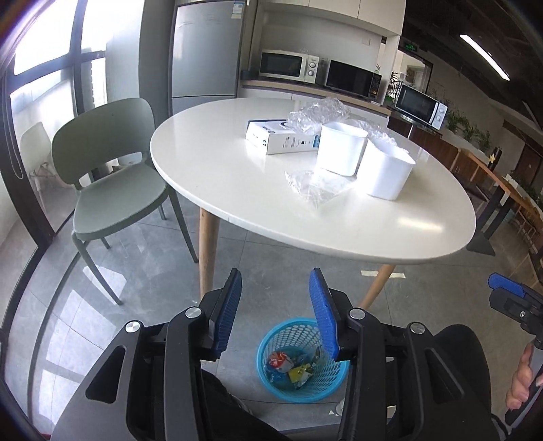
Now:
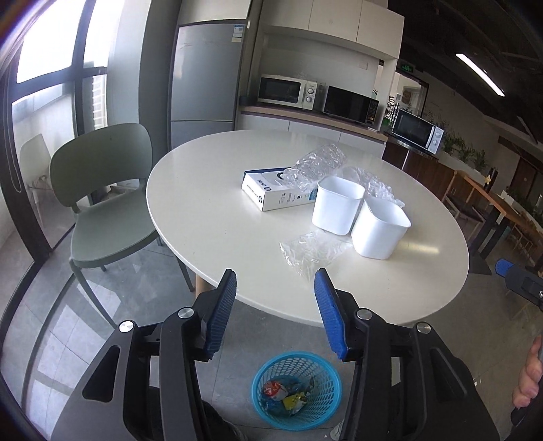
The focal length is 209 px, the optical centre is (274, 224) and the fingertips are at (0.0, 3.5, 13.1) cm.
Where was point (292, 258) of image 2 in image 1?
[298, 187]
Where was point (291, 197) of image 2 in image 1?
[295, 142]
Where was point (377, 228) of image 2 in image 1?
[382, 163]
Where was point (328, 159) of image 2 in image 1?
[331, 109]
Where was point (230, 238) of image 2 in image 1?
[234, 174]
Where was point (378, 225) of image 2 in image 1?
[383, 161]
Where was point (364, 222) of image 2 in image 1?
[369, 159]
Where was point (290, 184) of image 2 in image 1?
[293, 129]
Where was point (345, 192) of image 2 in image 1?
[349, 131]
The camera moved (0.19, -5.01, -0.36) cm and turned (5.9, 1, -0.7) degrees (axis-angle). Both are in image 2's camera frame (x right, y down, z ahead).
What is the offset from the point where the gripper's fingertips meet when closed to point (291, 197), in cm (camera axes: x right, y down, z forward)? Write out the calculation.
In image 1: (295, 142)
Lens distortion: too large to triangulate
Depth ≈ 30.2 cm
Right of the camera = (x - centre x) · depth / focal length = (291 - 274) · 30.2 / 209 = 2.5 cm
Down from the camera = (y - centre y) · depth / focal length = (197 - 224) · 30.2 / 209 = -3.9 cm
From the fingertips = (right, down, depth) - fingertips = (2.5, -3.9, 30.2) - (0.0, 3.5, 13.1) = (2.5, -7.4, 17.1) cm
Would the fingertips close on that exact spot? no
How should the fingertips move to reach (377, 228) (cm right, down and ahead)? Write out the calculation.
In image 1: (382, 163)
Lens distortion: too large to triangulate
Depth ≈ 21.5 cm
Right of the camera ≈ 11.6 cm
Down from the camera ≈ 0.5 cm
From the fingertips = (right, down, depth) - fingertips = (11.6, 0.5, 21.5) - (0.0, 3.5, 13.1) = (11.6, -3.0, 8.4) cm
Would the fingertips close on that exact spot? no
